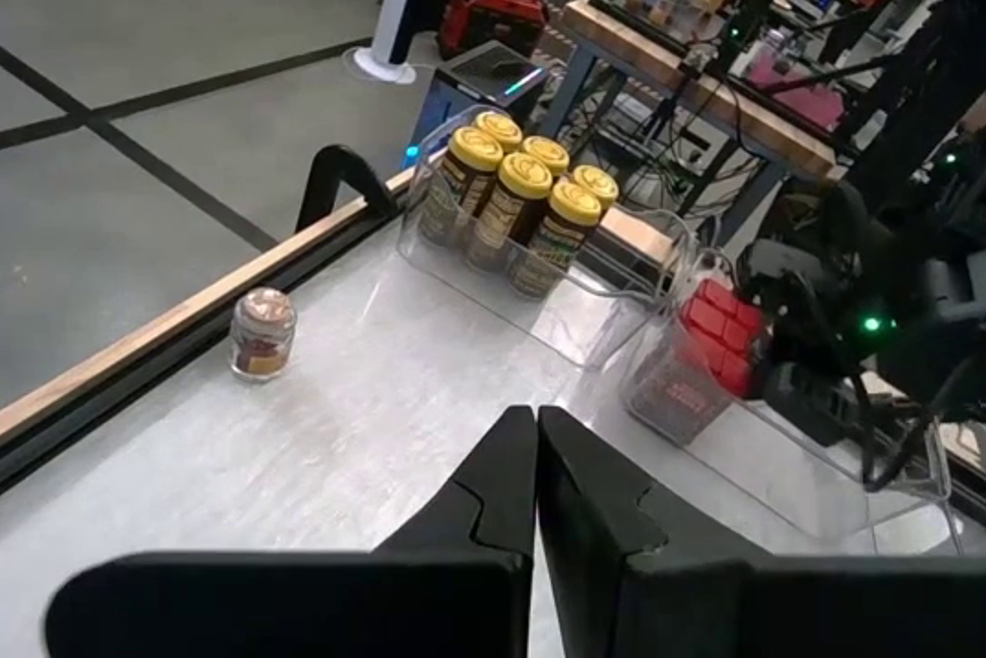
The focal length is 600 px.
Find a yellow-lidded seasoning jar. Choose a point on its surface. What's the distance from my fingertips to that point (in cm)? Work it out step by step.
Where the fingertips would meet: pixel (540, 436), depth ~ 11.0 cm
Yellow-lidded seasoning jar: pixel (515, 204), depth ~ 53.4 cm
Forward = object depth - fingertip depth = 53.4 - 11.0 = 42.4 cm
Right of the fingertips ~ 1.7 cm
Down from the fingertips ~ -13.3 cm
Total distance = sqrt(forward**2 + right**2 + down**2) = sqrt(42.4**2 + 1.7**2 + (-13.3)**2) = 44.5 cm
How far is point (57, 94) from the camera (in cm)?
185.4
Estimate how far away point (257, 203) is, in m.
1.859
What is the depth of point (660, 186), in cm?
267.2
